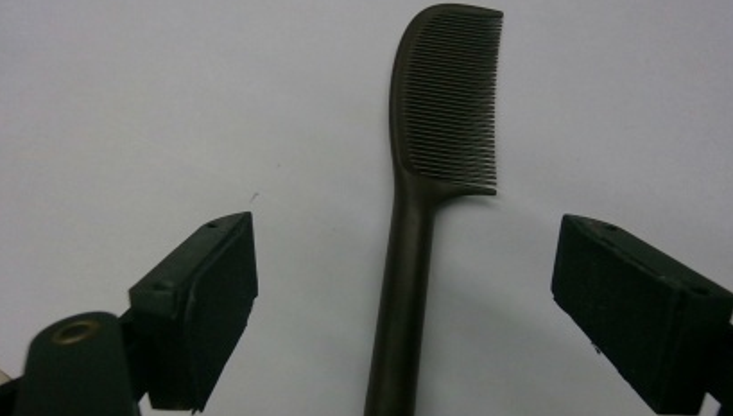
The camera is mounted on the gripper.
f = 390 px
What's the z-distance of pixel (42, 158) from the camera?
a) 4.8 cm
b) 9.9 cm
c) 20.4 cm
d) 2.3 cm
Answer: c
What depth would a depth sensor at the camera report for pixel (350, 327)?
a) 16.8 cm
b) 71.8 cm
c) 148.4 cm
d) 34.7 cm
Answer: a
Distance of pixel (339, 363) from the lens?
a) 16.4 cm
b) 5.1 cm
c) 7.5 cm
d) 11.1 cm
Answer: a
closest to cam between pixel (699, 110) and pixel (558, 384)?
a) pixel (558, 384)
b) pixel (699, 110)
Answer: a
